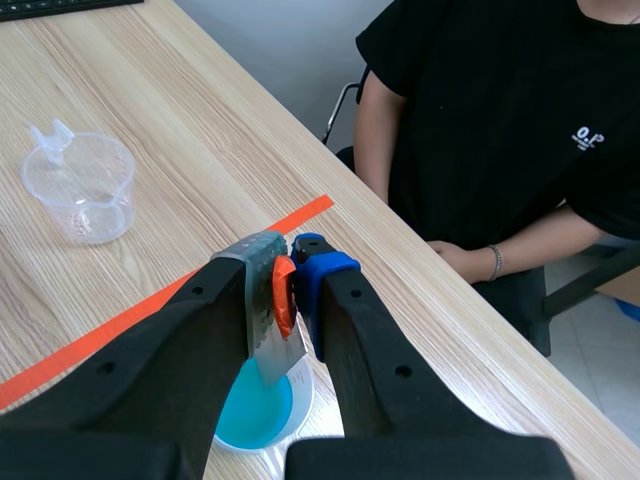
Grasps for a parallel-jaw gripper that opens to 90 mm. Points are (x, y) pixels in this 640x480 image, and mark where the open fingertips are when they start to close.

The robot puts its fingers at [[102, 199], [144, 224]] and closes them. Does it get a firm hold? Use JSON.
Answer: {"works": true}

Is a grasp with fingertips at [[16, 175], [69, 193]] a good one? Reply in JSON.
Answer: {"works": true}

